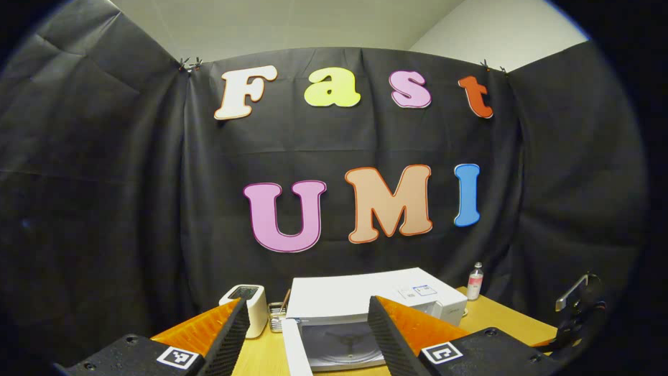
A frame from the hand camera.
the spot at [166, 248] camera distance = 0.668 metres
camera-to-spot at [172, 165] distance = 0.748 metres
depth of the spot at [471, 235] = 0.869 metres
